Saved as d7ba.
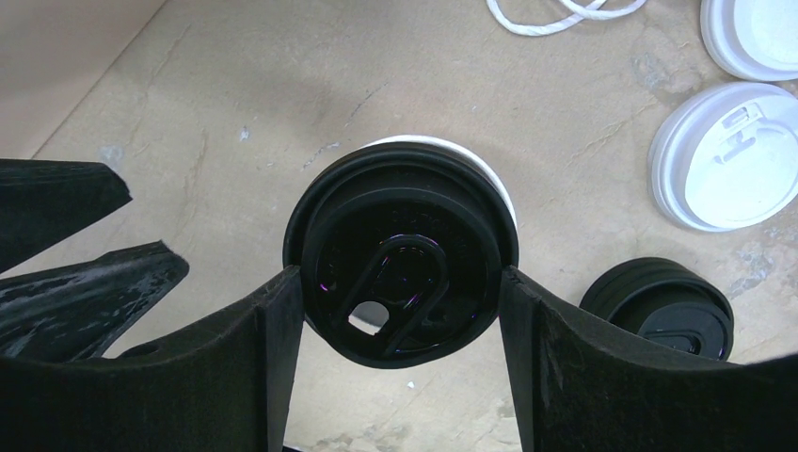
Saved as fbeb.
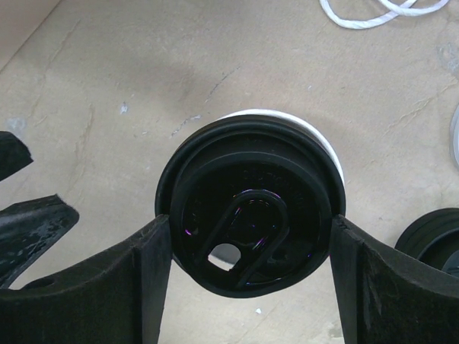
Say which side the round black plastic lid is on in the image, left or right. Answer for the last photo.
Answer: Right.
